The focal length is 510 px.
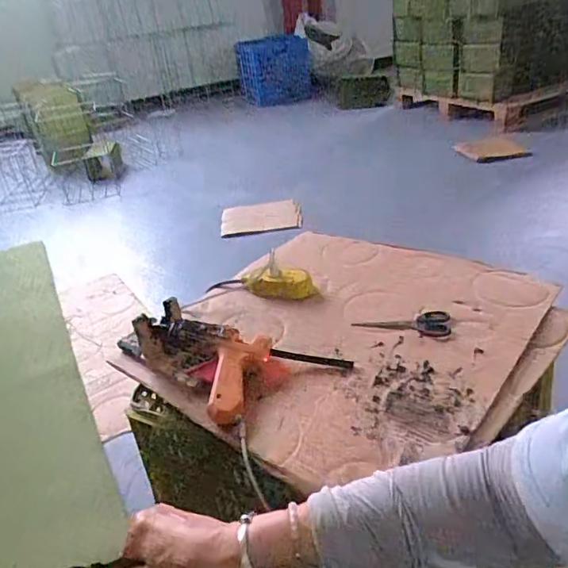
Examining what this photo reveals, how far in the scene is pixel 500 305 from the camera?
0.824m

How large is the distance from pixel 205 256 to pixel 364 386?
1.490 meters

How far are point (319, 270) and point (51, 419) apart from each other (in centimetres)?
86.3

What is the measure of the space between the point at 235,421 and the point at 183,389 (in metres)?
0.120

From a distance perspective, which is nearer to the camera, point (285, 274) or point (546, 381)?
point (546, 381)

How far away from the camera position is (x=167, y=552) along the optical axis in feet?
1.276

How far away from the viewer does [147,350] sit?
0.804m

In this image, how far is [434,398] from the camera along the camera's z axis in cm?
67.0

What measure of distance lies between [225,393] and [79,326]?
1.015 m

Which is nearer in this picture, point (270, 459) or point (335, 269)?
point (270, 459)

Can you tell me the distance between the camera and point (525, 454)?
346 mm

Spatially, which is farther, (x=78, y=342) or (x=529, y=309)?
(x=78, y=342)

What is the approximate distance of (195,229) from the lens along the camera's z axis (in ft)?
6.845

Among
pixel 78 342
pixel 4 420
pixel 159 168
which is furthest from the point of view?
pixel 159 168

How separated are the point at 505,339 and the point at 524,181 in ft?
6.250

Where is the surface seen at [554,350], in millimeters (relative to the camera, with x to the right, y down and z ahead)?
(390, 95, 726)

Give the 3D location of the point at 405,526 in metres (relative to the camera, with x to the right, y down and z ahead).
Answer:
(0.089, 0.177, 0.369)

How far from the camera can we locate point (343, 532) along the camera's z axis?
1.239ft

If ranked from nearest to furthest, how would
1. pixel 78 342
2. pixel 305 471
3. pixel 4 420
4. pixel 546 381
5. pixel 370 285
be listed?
pixel 305 471, pixel 546 381, pixel 370 285, pixel 4 420, pixel 78 342

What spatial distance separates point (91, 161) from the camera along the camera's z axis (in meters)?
2.647

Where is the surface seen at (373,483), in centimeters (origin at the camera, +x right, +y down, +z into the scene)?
(7.0, 15.6, 39.5)

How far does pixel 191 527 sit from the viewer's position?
1.341 ft

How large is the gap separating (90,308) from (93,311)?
12 millimetres
